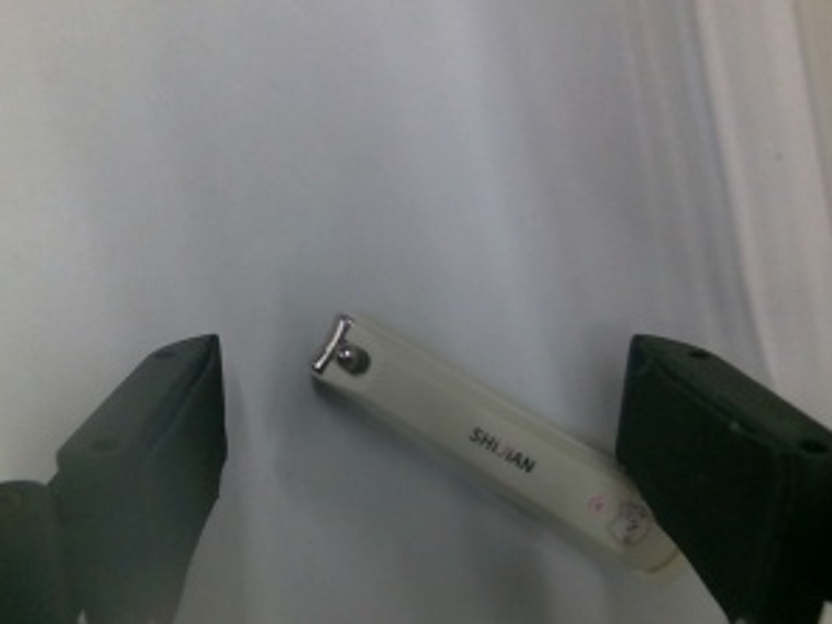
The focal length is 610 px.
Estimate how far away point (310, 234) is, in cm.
11.4
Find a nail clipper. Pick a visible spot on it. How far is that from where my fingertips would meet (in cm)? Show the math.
Where the fingertips would meet: pixel (415, 383), depth ≈ 11.2 cm
Nail clipper: pixel (490, 448), depth ≈ 10.1 cm
Ahead = object depth - fingertip depth = 10.1 - 11.2 = -1.1 cm
Right of the fingertips ≈ 1.2 cm
Down from the fingertips ≈ 1.0 cm
Distance = sqrt(ahead^2 + right^2 + down^2) = sqrt((-1.1)^2 + 1.2^2 + 1.0^2) = 1.9 cm
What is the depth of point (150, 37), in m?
0.117
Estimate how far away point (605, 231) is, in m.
0.108
